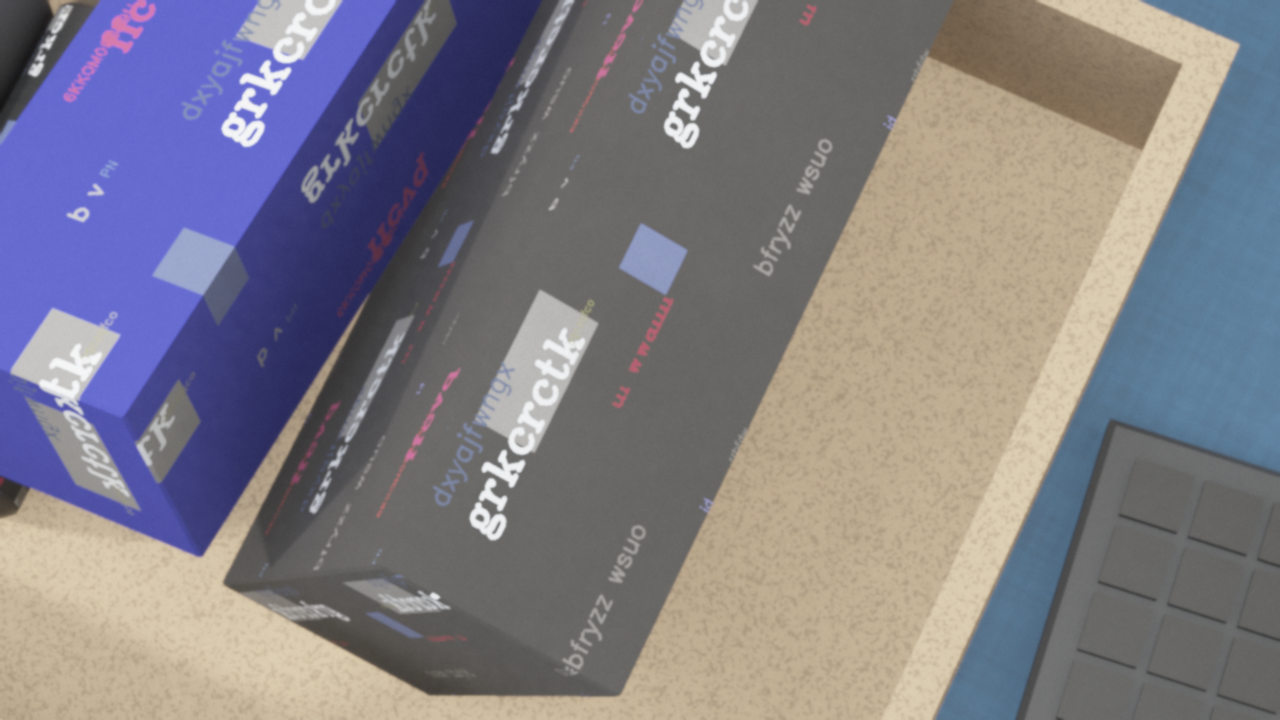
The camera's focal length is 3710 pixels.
Is the gap between the camera and pixel x=962, y=268 smaller than 2000 millimetres?
yep
How far does the camera sit from pixel x=725, y=427? Use millimetres.
857 millimetres
What's the depth of pixel x=1059, y=190 in this frame? Use millimetres.
1015 millimetres
